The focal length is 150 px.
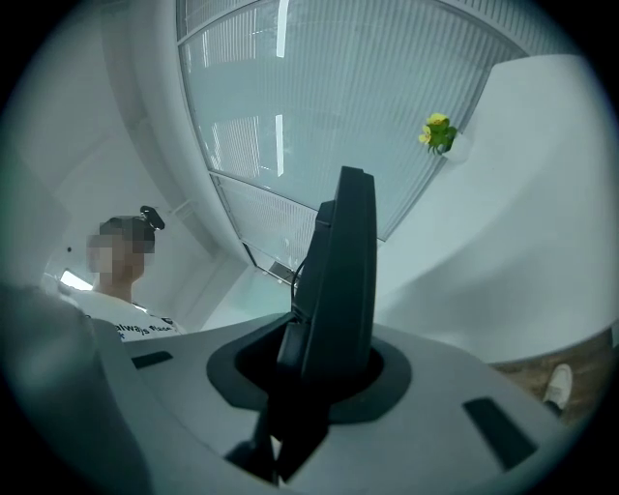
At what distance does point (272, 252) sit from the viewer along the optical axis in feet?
5.589

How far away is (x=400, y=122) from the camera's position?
364 mm

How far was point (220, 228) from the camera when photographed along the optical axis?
200.4cm

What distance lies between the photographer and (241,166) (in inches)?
34.95

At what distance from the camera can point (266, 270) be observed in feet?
8.807

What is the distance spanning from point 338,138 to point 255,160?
1.761 feet

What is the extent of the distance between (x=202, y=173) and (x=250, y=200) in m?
0.637

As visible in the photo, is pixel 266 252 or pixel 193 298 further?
pixel 193 298

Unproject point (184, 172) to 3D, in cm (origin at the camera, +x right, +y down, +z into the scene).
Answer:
(-148.7, -86.2, 130.3)

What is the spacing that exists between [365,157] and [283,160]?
0.422m

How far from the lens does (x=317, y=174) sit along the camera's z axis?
691mm

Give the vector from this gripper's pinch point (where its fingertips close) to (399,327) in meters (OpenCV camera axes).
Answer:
(0.256, 0.174, 0.229)

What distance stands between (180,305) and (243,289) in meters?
1.394

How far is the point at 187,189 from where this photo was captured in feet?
5.224

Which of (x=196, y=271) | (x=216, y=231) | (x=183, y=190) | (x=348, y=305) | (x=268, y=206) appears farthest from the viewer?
(x=196, y=271)

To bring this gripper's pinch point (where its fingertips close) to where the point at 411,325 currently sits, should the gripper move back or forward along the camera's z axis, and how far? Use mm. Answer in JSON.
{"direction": "forward", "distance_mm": 187}

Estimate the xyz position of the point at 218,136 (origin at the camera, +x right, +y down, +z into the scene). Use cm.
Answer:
(-62.5, -74.0, 76.1)

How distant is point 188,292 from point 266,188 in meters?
2.895

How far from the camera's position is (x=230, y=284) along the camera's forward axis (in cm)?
260.1

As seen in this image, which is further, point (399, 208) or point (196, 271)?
point (196, 271)

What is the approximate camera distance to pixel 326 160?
2.025ft

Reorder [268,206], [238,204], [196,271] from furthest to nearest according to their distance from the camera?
[196,271]
[238,204]
[268,206]

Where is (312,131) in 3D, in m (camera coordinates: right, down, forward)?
(0.013, -0.490, 0.538)

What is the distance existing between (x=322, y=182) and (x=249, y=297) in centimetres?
248.9

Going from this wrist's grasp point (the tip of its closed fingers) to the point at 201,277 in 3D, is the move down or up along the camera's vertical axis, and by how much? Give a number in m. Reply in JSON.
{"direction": "down", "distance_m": 0.622}

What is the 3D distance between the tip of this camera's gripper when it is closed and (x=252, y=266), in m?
2.849
